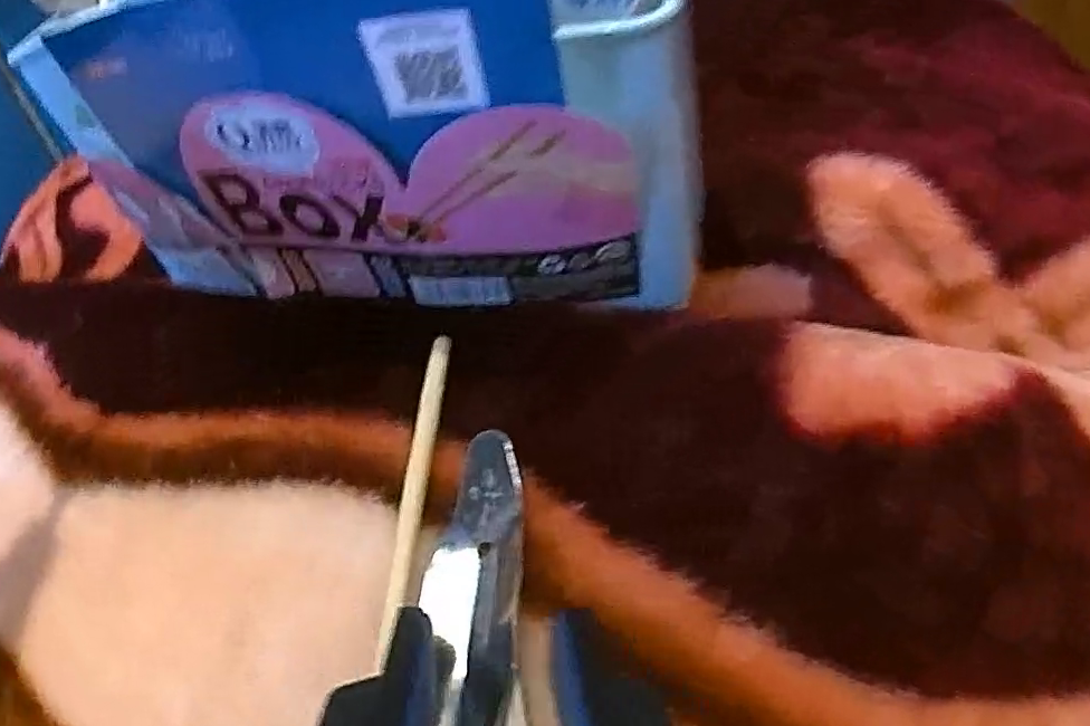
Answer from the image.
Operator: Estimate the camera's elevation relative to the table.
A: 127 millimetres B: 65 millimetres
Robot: A
